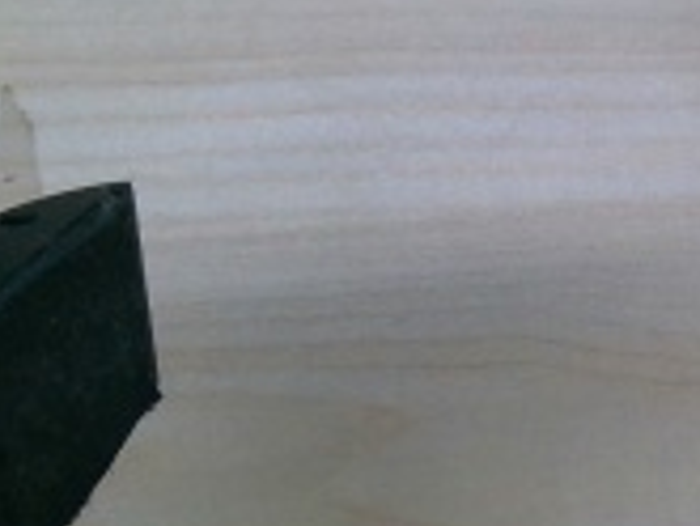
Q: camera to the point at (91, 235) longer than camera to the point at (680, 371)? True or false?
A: false
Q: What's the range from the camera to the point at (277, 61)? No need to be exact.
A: 6 inches
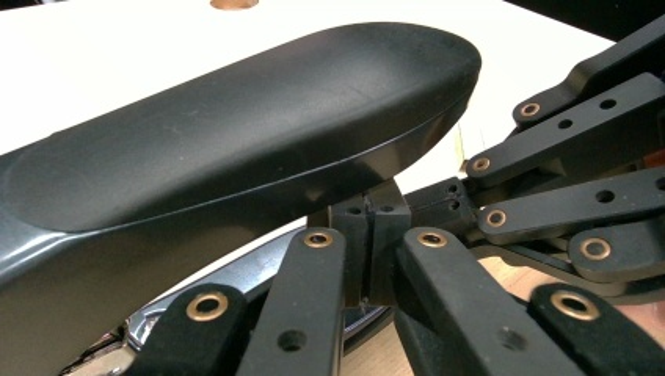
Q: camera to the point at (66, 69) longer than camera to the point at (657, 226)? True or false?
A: true
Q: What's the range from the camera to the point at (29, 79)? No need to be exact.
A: 9 inches
